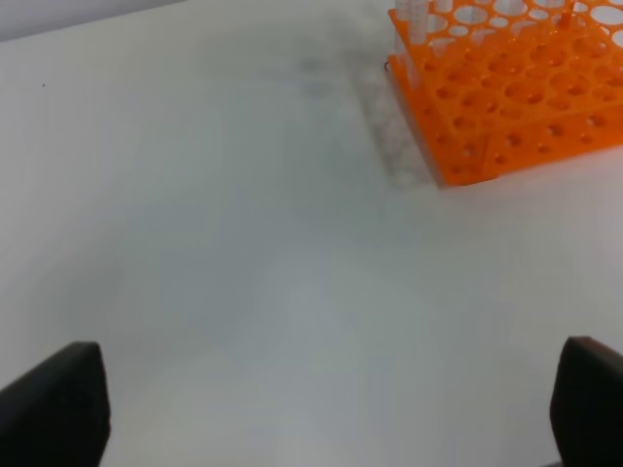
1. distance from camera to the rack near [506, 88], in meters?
It's 0.447 m away.
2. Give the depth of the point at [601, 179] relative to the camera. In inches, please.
Approximately 17.6 in.
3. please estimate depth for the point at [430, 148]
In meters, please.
0.463 m.
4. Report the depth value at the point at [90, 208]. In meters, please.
Roughly 0.441 m.
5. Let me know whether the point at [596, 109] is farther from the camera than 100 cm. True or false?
false
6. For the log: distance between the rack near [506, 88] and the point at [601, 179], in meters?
I'd say 0.099 m.
